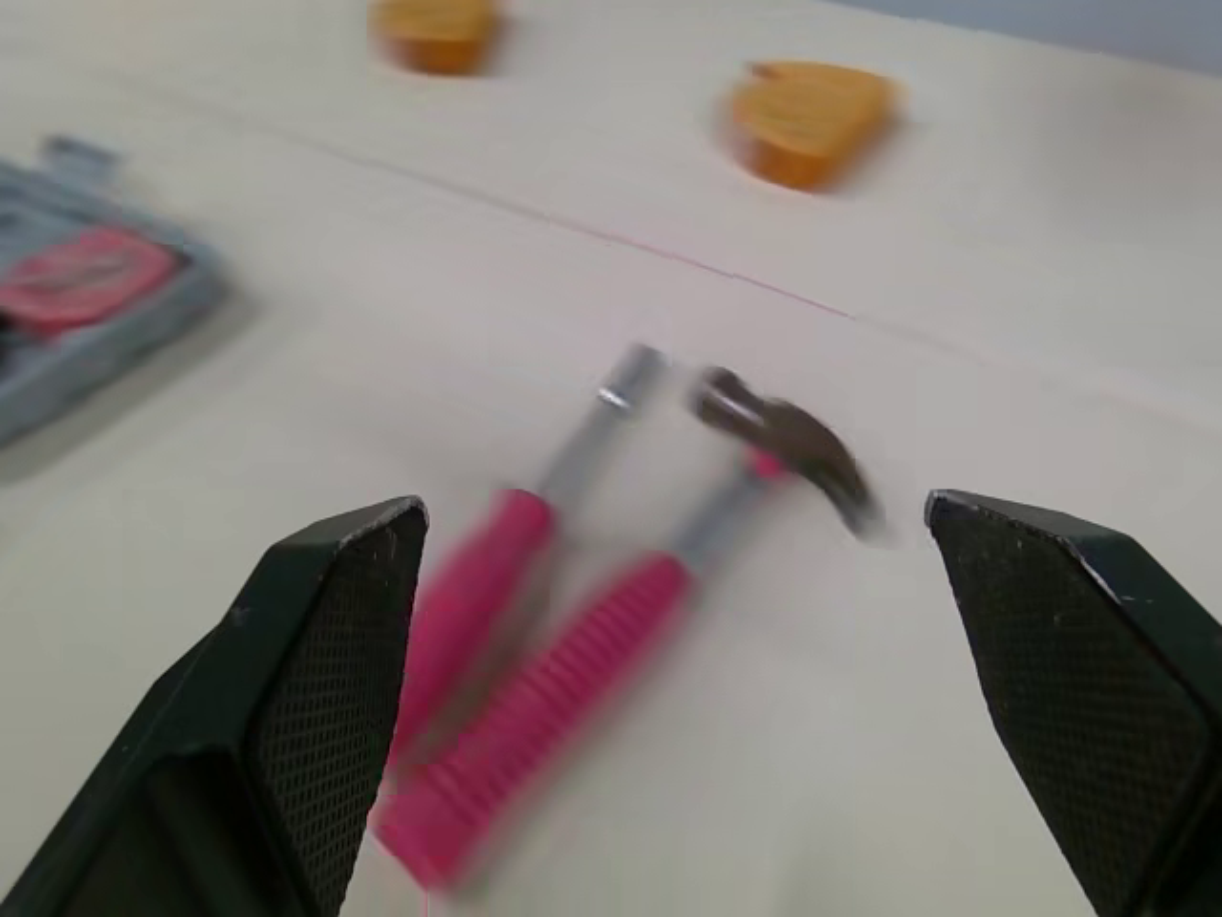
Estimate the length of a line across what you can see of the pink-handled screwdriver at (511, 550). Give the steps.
Actual span ≈ 1.8 cm
Edges: (478, 529), (533, 564)
Apparent span = √((533 - 478)² + (564 - 529)²) = 65 px
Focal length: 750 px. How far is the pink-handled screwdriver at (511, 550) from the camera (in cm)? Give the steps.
Depth = focal length × actual span / apparent span = 750 × 1.8 / 65 = 20.8 cm
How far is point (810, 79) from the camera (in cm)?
39.7
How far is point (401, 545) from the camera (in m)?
0.094
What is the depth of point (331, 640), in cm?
7.0
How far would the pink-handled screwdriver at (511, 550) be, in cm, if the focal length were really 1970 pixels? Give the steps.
Depth = focal length × actual span / apparent span = 1970 × 1.8 / 65 = 54.6 cm
